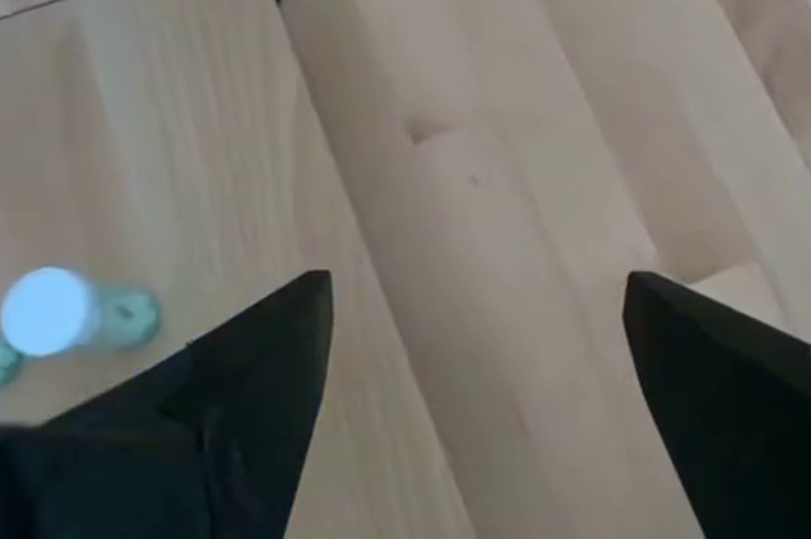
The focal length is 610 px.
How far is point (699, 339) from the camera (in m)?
0.084
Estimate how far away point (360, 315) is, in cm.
24.7
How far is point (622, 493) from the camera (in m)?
0.276
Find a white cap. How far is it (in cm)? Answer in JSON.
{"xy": [51, 302], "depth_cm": 18.4}
